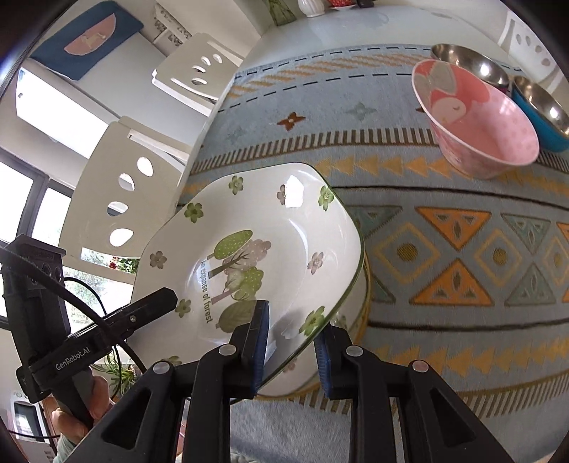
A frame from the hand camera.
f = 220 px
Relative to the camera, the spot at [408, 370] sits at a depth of 0.063 m.
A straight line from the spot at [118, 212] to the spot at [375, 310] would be 0.493 m long.
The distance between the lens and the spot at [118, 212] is 0.361 m.
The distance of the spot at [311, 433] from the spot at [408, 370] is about 0.161 m.
